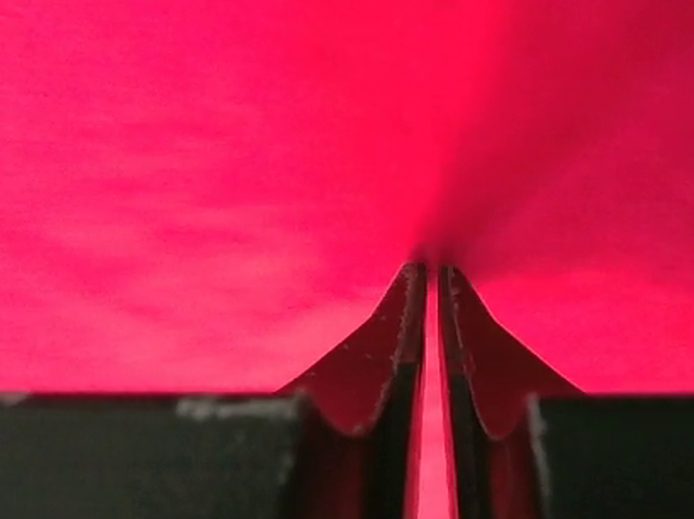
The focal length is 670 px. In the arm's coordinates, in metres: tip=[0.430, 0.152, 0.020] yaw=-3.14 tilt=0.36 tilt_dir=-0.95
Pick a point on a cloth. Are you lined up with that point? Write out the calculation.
Cloth: pixel (228, 36)
Going straight down, the gripper lands at: (432, 275)
Error right in the picture: about -0.037 m
Error up in the picture: about 0.056 m
Picture right, in the arm's axes = (cos(yaw), sin(yaw)) = (cos(-3.14), sin(-3.14)) = (-1.000, -0.002)
Picture up, in the arm's axes = (-sin(yaw), cos(yaw)) = (0.002, -1.000)
Move = error right * picture right + error up * picture up = -0.037 * (-1.000, -0.002) + 0.056 * (0.002, -1.000) = (0.037, -0.056) m
New position = tip + move = (0.430, 0.152) + (0.037, -0.056) = (0.467, 0.096) m
Distance to move = sqrt(0.037^2 + (-0.056)^2) = 0.067 m
Lined up (within 0.02 m)? 0.067 >= 0.02, so no
